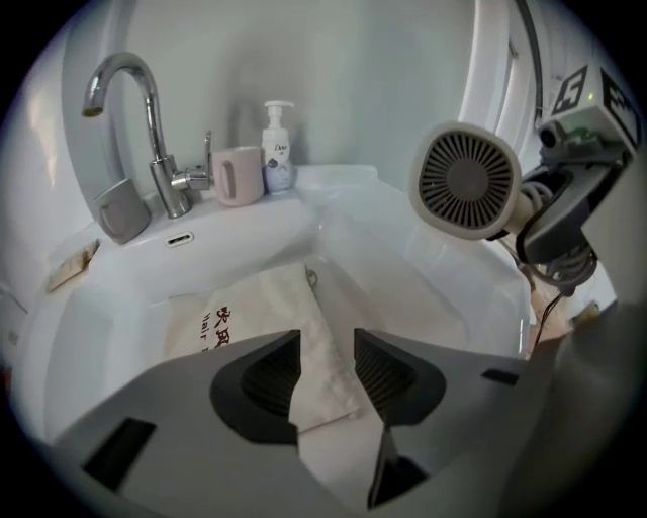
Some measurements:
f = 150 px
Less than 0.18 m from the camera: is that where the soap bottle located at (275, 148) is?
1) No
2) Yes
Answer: 1) No
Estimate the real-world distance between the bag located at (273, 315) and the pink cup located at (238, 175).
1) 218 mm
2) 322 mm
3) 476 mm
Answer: 1) 218 mm
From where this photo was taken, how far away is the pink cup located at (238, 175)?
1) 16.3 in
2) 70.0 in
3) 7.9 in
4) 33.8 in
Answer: 3) 7.9 in
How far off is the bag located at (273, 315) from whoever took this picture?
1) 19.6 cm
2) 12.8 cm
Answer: 1) 19.6 cm
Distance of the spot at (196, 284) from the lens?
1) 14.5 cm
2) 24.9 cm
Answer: 2) 24.9 cm
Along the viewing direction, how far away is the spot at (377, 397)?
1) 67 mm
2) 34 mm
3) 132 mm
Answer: 1) 67 mm
